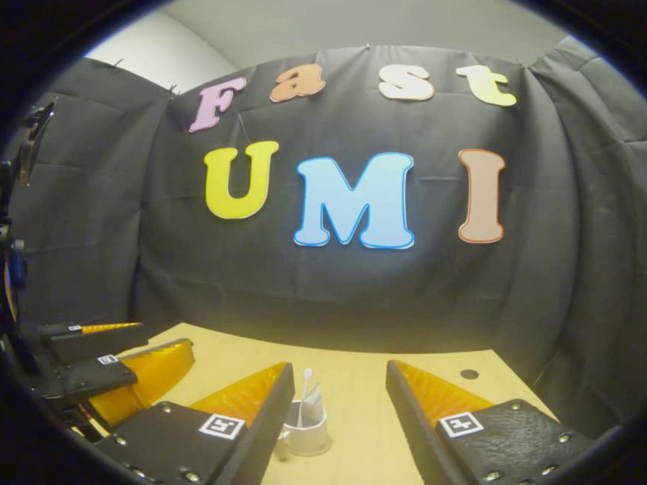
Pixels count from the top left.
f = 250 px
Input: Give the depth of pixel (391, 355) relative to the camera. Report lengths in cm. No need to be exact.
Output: Roughly 61 cm.
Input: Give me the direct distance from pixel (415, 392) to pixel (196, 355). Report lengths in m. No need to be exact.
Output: It's about 0.67 m.
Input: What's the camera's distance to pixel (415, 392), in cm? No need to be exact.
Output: Roughly 9 cm.
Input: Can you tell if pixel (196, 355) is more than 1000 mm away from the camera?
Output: No.
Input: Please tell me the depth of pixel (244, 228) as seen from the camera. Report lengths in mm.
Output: It's about 780 mm away.
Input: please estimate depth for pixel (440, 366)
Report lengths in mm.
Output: About 515 mm.
